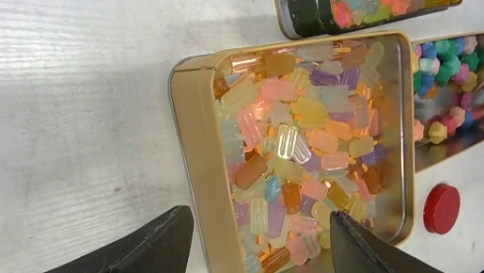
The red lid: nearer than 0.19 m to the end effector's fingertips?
nope
